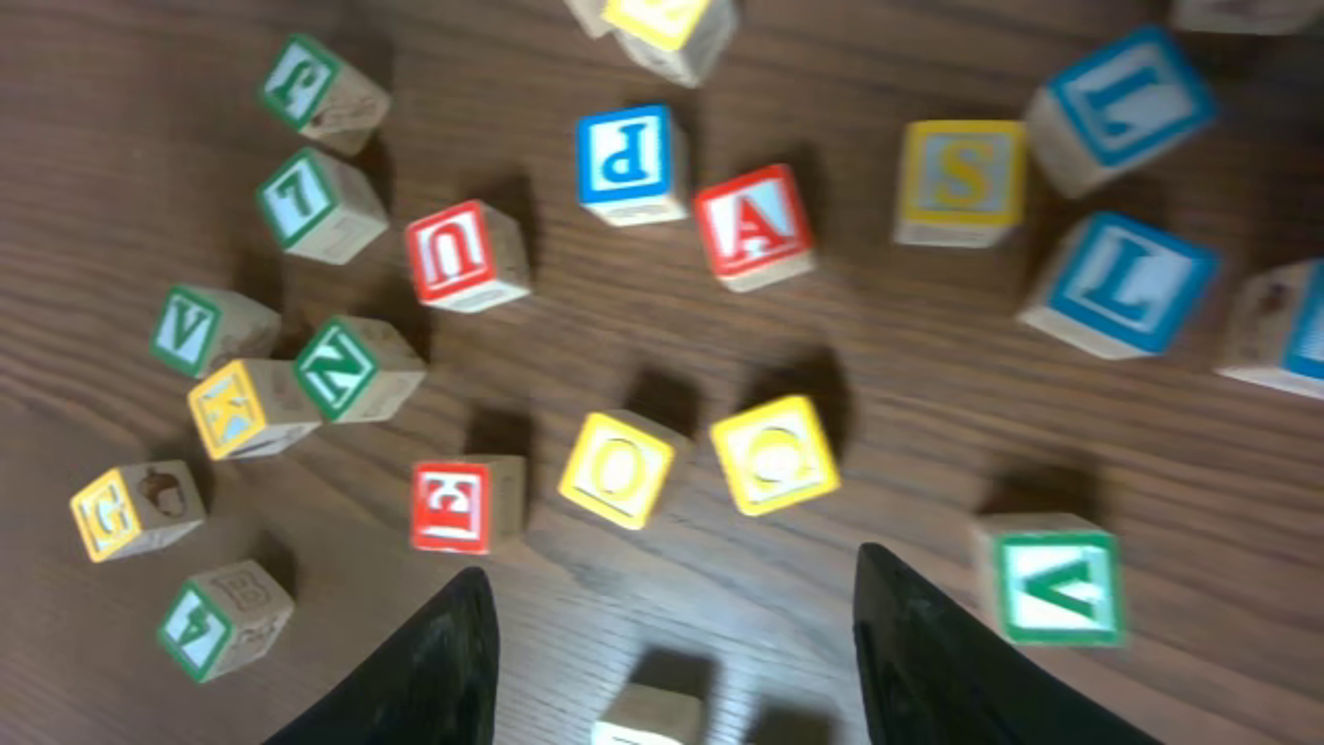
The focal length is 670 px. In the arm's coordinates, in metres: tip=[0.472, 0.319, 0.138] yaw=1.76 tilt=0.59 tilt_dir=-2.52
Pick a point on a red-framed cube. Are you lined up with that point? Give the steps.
Red-framed cube: at (751, 207)
Going straight down, the gripper lands at: (768, 512)
Offset right in the picture ≈ 0.000 m
Offset up in the picture ≈ 0.096 m
Picture right, in the arm's axes = (cos(yaw), sin(yaw)) = (cos(1.76), sin(1.76)) = (-0.188, 0.982)
Picture up, in the arm's axes = (-sin(yaw), cos(yaw)) = (-0.982, -0.188)
Move = offset right × picture right + offset up × picture up = 0.000 × (-0.188, 0.982) + 0.096 × (-0.982, -0.188) = (-0.094, -0.018) m
New position = tip + move = (0.472, 0.319) + (-0.094, -0.018) = (0.378, 0.301) m
Length of the move = √((-0.094)² + (-0.018)²) = 0.096 m
Lined up (within 0.02 m)? 0.096 ≥ 0.02, so no
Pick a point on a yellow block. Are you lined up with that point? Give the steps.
Yellow block: at (770, 441)
Going straight down, the gripper lands at: (768, 512)
Offset right in the picture ≈ 0.005 m
Offset up in the picture ≈ 0.025 m
Picture right, in the arm's axes = (cos(yaw), sin(yaw)) = (cos(1.76), sin(1.76)) = (-0.188, 0.982)
Picture up, in the arm's axes = (-sin(yaw), cos(yaw)) = (-0.982, -0.188)
Move = offset right × picture right + offset up × picture up = 0.005 × (-0.188, 0.982) + 0.025 × (-0.982, -0.188) = (-0.025, 0.000) m
New position = tip + move = (0.472, 0.319) + (-0.025, 0.000) = (0.447, 0.319) m
Length of the move = √((-0.025)² + 0.000²) = 0.025 m
Lined up (within 0.02 m)? 0.025 ≥ 0.02, so no
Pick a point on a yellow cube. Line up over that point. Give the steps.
Yellow cube: at (963, 172)
Going straight down, the gripper lands at: (768, 512)
Offset right in the picture ≈ 0.060 m
Offset up in the picture ≈ 0.101 m
Picture right, in the arm's axes = (cos(yaw), sin(yaw)) = (cos(1.76), sin(1.76)) = (-0.188, 0.982)
Picture up, in the arm's axes = (-sin(yaw), cos(yaw)) = (-0.982, -0.188)
Move = offset right × picture right + offset up × picture up = 0.060 × (-0.188, 0.982) + 0.101 × (-0.982, -0.188) = (-0.110, 0.040) m
New position = tip + move = (0.472, 0.319) + (-0.110, 0.040) = (0.362, 0.359) m
Length of the move = √((-0.110)² + 0.040²) = 0.117 m
Lined up before the move (within 0.02 m)? 0.117 ≥ 0.02, so no
